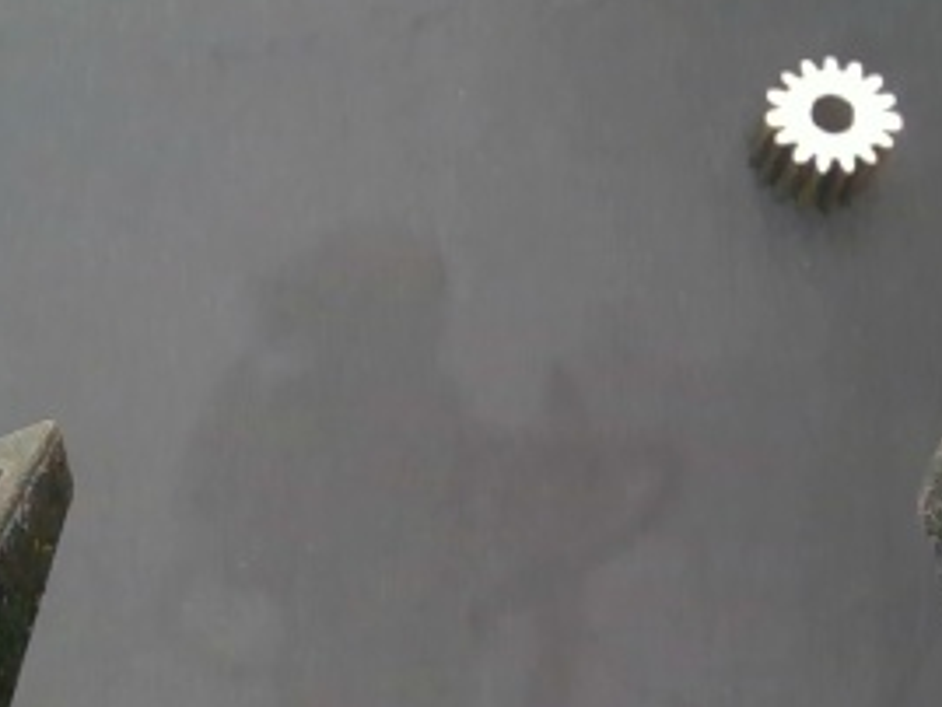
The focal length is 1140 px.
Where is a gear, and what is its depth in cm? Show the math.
Position in the image: (835, 120)
Edges: (782, 191), (864, 69)
Size in the image = √((864 − 782)² + (191 − 69)²) = 147 px
Real size ≈ 4.5 cm
Distance = focal length × real size ÷ size in the image = 1140 × 4.5 ÷ 147 = 34.9 cm
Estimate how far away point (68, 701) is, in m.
0.353
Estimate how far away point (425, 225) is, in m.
0.389
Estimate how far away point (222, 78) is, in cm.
40.5
